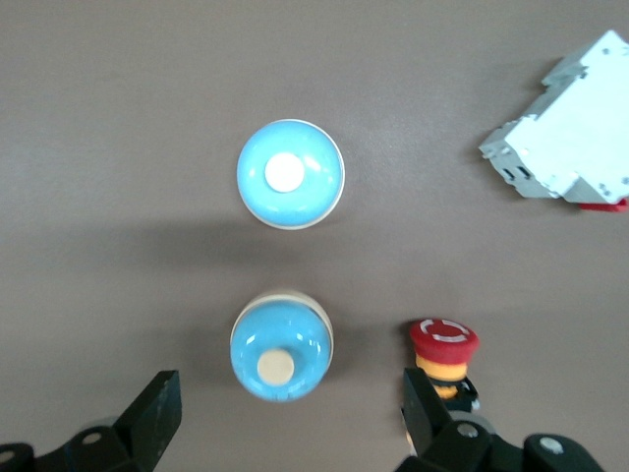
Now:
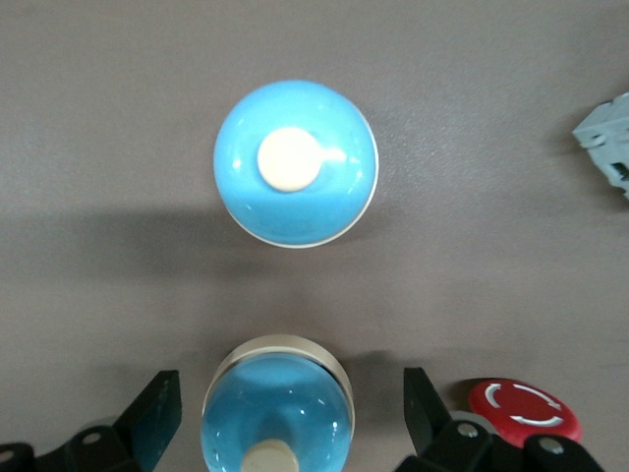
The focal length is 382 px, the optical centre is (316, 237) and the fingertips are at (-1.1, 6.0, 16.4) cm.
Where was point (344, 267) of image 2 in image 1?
[325, 243]
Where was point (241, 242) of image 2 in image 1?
[254, 226]
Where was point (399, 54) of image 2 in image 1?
[359, 97]
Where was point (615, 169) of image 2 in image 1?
[506, 172]
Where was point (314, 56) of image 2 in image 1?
[302, 100]
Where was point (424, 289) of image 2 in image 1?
[380, 257]
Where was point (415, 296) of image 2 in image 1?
[374, 262]
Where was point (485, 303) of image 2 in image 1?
[422, 266]
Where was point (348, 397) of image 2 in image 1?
[328, 328]
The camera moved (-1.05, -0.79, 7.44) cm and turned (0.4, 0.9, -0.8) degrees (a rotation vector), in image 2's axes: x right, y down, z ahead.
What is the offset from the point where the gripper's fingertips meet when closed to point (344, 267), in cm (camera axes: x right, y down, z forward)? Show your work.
Same point in image 1: (325, 243)
Lens distortion: small
Without the rotation = (325, 243) rotated by (-0.4, -0.9, 0.8) degrees = (319, 246)
Disparity in x = 319 - 344 = -25 px
Pixels from centre = 319 - 316 = 3 px
Depth = (focal length * move right - pixels from centre * move ahead) / disparity = (382 * (-1.05) - 3 * 7.44) / (-25) = (-401.1 - 22.32) / (-25) = -423.42 / (-25) = 16.9 cm
Right of the camera = (x - centre x) * depth / focal length = (344 - 316) * 16.9 / 382 = 1.2 cm
Down from the camera = (y - centre y) * depth / focal length = (267 - 237) * 16.9 / 382 = 1.3 cm
From the fingertips = (right, down, depth) - fingertips = (1.2, 1.3, 16.9) - (-1.1, 6.0, 16.4) = (2.3, -4.7, 0.5) cm
Between the fingers? no
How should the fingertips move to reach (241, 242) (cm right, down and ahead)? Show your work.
Same point in image 1: (254, 226)
Lens distortion: small
Without the rotation = (254, 226) rotated by (-0.4, -0.9, 0.8) degrees = (248, 228)
Disparity in y = 228 - 242 = -14 px
Pixels from centre = 228 - 237 = -9 px
Depth = (focal length * move down - pixels from centre * move ahead) / disparity = (382 * (-0.79) - (-9) * 7.44) / (-14) = (-301.78 - (-66.96)) / (-14) = -234.82 / (-14) = 16.8 cm
Right of the camera = (x - centre x) * depth / focal length = (241 - 316) * 16.8 / 382 = -3.3 cm
Down from the camera = (y - centre y) * depth / focal length = (242 - 237) * 16.8 / 382 = 0.2 cm
From the fingertips = (right, down, depth) - fingertips = (-3.3, 0.2, 16.8) - (-1.1, 6.0, 16.4) = (-2.2, -5.8, 0.4) cm
Between the fingers? no
